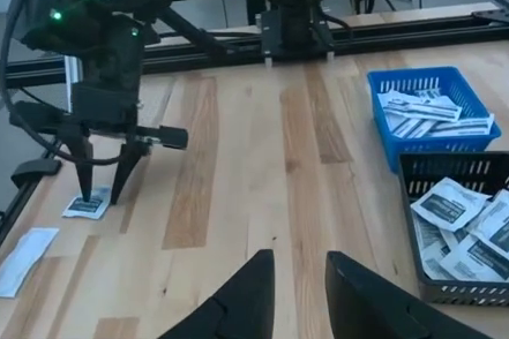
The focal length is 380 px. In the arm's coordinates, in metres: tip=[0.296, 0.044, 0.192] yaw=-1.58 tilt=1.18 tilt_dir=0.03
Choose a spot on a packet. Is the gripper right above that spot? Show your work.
Packet: pixel (87, 206)
Going straight down, the gripper lands: below the picture
Gap right in the picture ~ -0.238 m
Gap up in the picture ~ 0.245 m
Picture right, in the arm's axes = (cos(yaw), sin(yaw)) = (cos(-1.58), sin(-1.58)) = (-0.009, -1.000)
Picture up, in the arm's axes = (-sin(yaw), cos(yaw)) = (1.000, -0.009)
Move = gap right * picture right + gap up * picture up = -0.238 * (-0.009, -1.000) + 0.245 * (1.000, -0.009) = (0.247, 0.236) m
Goal = tip + move = (0.296, 0.044) + (0.247, 0.236) = (0.543, 0.280) m
Length of the move = sqrt(0.247**2 + 0.236**2) = 0.342 m
Lined up (within 0.02 m)? 0.342 >= 0.02, so no
